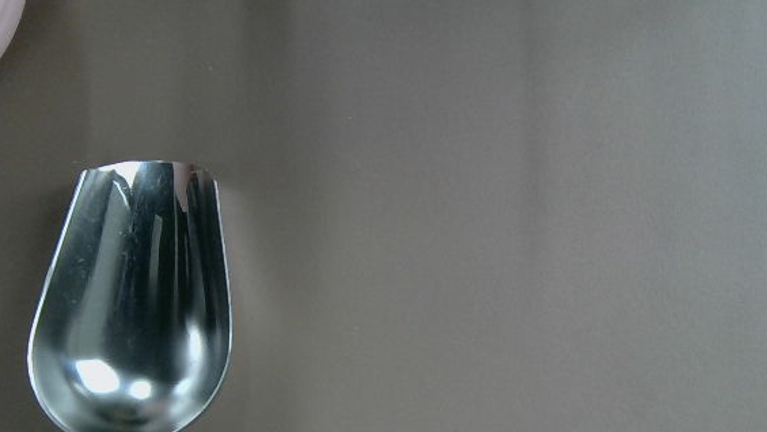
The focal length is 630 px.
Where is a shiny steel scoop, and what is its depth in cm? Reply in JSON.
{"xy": [132, 317], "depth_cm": 31.7}
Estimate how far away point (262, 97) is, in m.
0.341
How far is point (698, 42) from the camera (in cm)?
34.1
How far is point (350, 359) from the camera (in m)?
0.346
